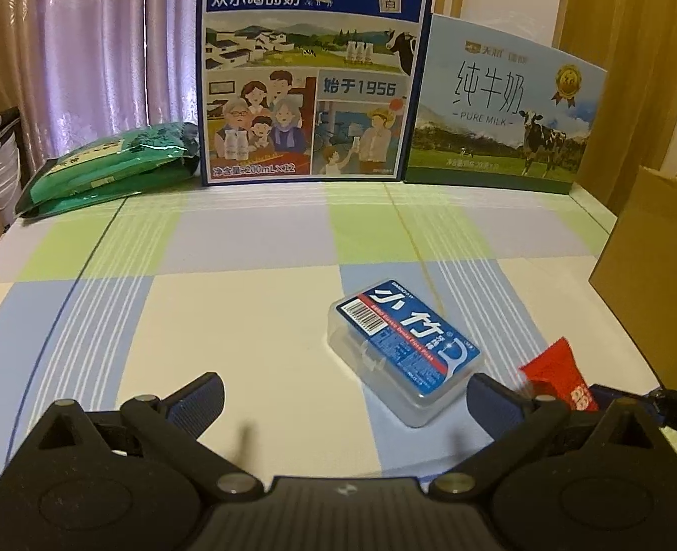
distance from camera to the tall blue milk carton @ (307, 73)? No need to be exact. The picture puts the tall blue milk carton @ (307, 73) at a depth of 32 centimetres.
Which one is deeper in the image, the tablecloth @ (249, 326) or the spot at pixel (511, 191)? Of the spot at pixel (511, 191) and the tablecloth @ (249, 326), the more remote from the camera is the spot at pixel (511, 191).
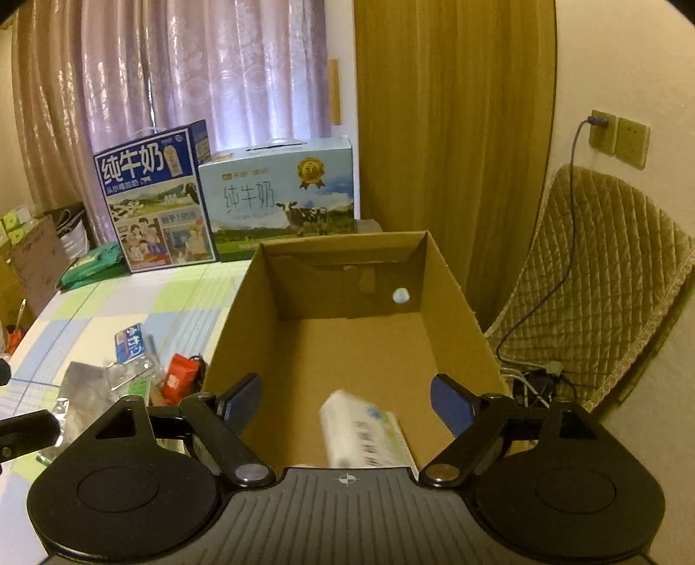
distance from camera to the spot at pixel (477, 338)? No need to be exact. The picture puts the spot at pixel (477, 338) at a depth of 24 centimetres.
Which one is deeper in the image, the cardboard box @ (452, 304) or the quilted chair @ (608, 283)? Of the quilted chair @ (608, 283) and the cardboard box @ (452, 304), the more remote from the camera is the quilted chair.
